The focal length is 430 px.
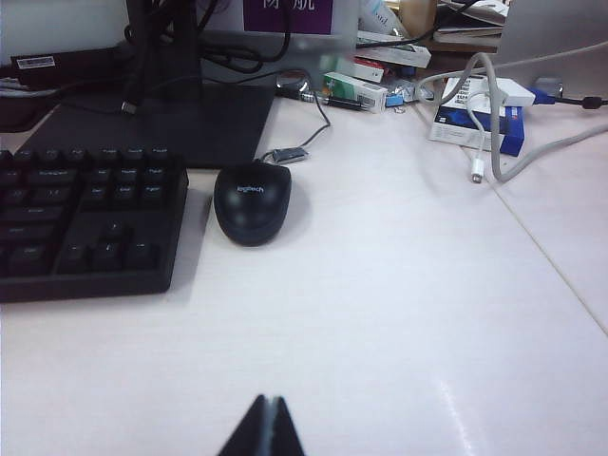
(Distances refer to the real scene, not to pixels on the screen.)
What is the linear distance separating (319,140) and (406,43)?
0.820 feet

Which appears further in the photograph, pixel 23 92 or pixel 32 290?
pixel 23 92

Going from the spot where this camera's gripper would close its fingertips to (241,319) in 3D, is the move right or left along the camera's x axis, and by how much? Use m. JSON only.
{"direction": "left", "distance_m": 0.035}

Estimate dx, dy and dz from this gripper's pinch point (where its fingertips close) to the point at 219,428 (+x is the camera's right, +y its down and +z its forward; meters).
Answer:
(-0.036, 0.061, 0.120)

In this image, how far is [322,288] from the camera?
0.296 metres

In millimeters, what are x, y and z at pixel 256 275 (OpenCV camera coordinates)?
(-39, 32, 303)

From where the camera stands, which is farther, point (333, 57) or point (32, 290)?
point (333, 57)

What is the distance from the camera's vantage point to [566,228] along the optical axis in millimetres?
365

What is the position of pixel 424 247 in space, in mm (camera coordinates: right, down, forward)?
(87, 14, 337)

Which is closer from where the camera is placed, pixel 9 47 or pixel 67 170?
pixel 67 170

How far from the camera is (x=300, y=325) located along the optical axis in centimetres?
27.0

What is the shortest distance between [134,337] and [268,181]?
15.2cm

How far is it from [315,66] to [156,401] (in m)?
0.485

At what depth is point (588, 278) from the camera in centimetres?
31.6

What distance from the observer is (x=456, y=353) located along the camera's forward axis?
258 mm

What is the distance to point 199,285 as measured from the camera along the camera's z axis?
0.961 ft

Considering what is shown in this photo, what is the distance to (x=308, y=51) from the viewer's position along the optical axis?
0.574 metres

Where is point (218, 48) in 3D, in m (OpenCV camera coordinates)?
(-0.116, -0.223, 0.536)

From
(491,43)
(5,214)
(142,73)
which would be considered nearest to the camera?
(5,214)

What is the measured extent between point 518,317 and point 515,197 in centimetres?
15.8

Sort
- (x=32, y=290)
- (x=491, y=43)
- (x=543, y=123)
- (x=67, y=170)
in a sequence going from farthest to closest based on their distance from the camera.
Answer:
(x=491, y=43), (x=543, y=123), (x=67, y=170), (x=32, y=290)

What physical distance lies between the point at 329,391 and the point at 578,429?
0.129m

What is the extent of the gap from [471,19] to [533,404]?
566mm

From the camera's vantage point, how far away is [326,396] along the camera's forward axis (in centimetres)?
23.2

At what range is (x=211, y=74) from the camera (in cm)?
56.9

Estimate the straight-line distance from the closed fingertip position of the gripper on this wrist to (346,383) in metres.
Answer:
0.154

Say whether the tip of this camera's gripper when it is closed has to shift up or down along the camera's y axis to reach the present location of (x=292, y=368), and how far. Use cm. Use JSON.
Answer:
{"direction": "down", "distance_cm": 4.1}
